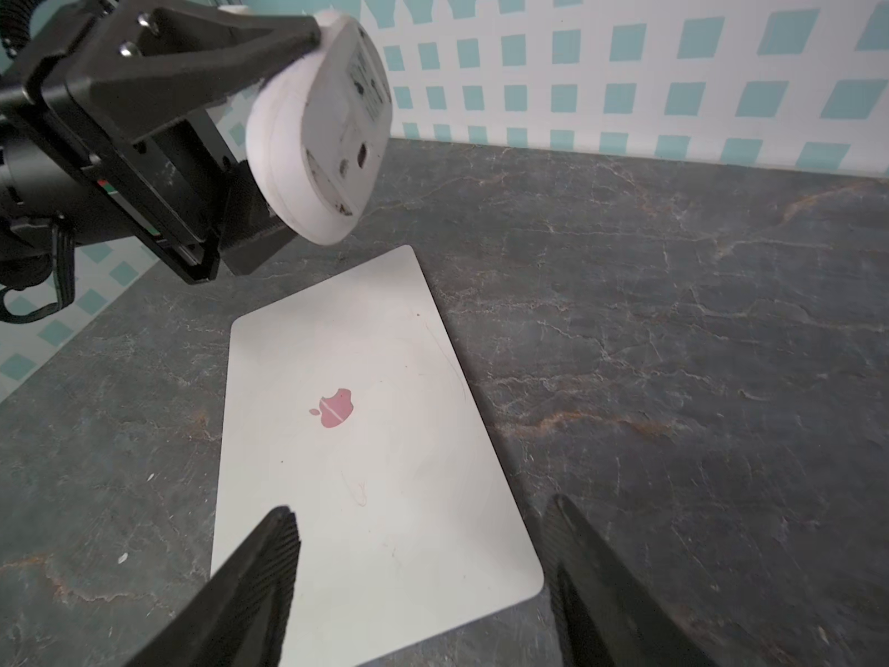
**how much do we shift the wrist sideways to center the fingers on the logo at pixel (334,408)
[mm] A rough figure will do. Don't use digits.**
Left: sixty-eight millimetres.

